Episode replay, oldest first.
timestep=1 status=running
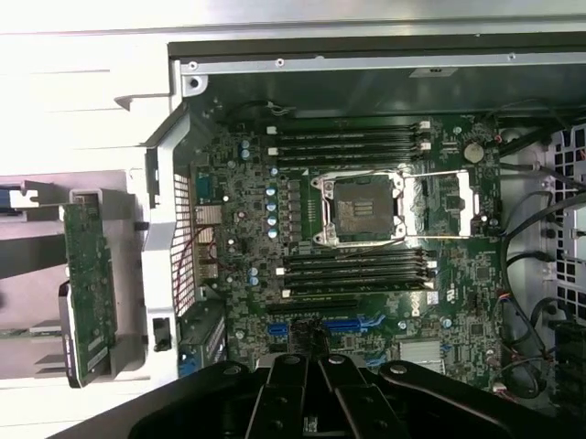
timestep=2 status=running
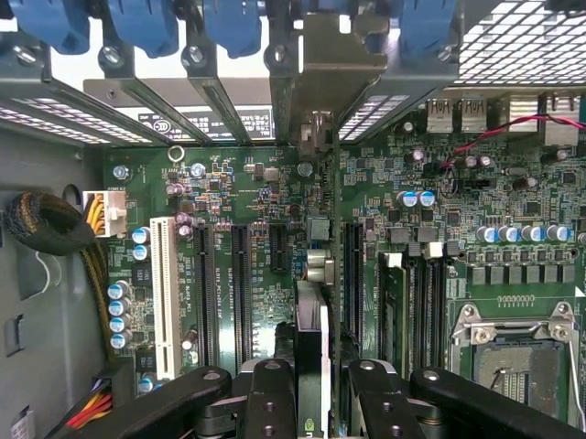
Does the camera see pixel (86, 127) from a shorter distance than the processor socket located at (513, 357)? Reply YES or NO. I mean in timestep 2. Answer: YES
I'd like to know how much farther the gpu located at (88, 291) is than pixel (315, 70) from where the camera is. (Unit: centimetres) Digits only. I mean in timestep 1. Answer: 10.2
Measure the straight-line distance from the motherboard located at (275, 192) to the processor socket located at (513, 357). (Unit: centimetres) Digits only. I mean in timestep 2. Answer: 16.6
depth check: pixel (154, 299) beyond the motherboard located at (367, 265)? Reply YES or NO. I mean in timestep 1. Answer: NO
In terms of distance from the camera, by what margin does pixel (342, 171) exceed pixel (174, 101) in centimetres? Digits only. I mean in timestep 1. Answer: 14.9
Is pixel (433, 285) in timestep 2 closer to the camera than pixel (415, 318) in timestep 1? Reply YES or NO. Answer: YES
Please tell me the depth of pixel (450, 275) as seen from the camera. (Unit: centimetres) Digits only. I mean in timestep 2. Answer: 20.3
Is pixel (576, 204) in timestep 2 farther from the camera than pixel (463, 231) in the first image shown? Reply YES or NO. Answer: NO
